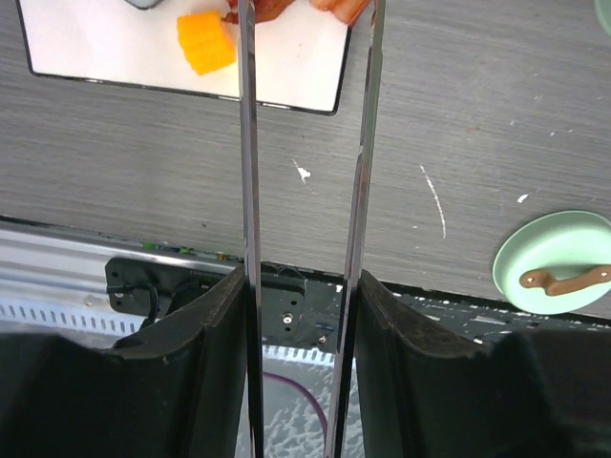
If the photo were rotated 360 degrees, which side would the food at [205, 41] end up on, left or right? Answer in JSON.
=> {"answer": "left"}
Were the photo reflected across its vertical midline, where would the white board at [95, 48] end up, left or right? Answer in JSON.
=> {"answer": "right"}
